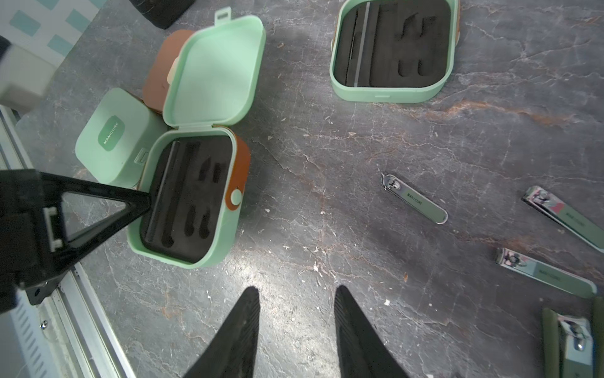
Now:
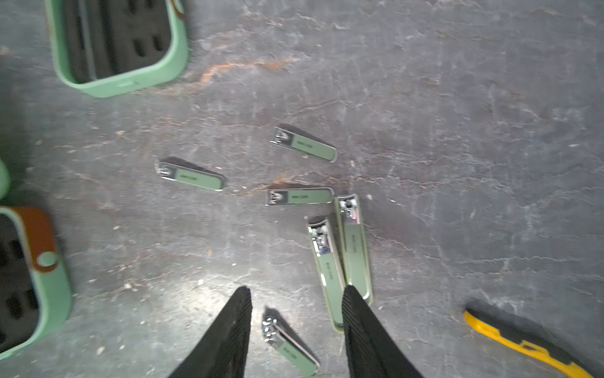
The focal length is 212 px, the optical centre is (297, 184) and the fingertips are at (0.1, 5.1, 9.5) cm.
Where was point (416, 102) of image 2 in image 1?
out of view
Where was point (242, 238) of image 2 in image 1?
[448, 283]
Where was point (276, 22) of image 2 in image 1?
[561, 76]
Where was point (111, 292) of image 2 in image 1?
[300, 266]
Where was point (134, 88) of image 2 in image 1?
[382, 100]
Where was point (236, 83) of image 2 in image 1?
[489, 125]
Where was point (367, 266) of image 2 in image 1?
out of view
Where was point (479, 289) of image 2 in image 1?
out of view
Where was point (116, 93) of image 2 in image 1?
[362, 100]
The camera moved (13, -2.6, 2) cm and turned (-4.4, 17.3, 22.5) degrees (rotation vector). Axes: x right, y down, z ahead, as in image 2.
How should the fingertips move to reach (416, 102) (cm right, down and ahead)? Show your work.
Same point in image 1: out of view, so can't triangulate
Estimated depth ≈ 18.9 cm
Right of the camera ≈ 10.6 cm
Down from the camera ≈ -6.8 cm
Offset = (right, down, depth) − fingertips = (10.6, -6.8, 18.9) − (0.1, 5.1, 9.5) = (10.5, -11.9, 9.4) cm
Would closing now pinch that exact spot? no
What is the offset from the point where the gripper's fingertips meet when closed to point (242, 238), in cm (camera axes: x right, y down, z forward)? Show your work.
Same point in image 1: (448, 283)
Lens distortion: small
With the camera's turn undone = (448, 283) rotated by (4.4, -17.3, -22.5) degrees = (383, 208)
Shift in x = 383 − 242 = 141 px
Pixels from centre = 383 − 297 = 86 px
Depth = (focal length × move right − pixels from centre × move ahead) / shift = (212 × 13 − 86 × 2) / 141 = (2756 − 172) / 141 = 2584 / 141 = 18.3 cm
Right of the camera ≈ -4.8 cm
Down from the camera ≈ 4.4 cm
Offset = (right, down, depth) − fingertips = (-4.8, 4.4, 18.3) − (0.1, 5.1, 9.5) = (-4.9, -0.7, 8.8) cm
Would closing now pinch that exact spot? no
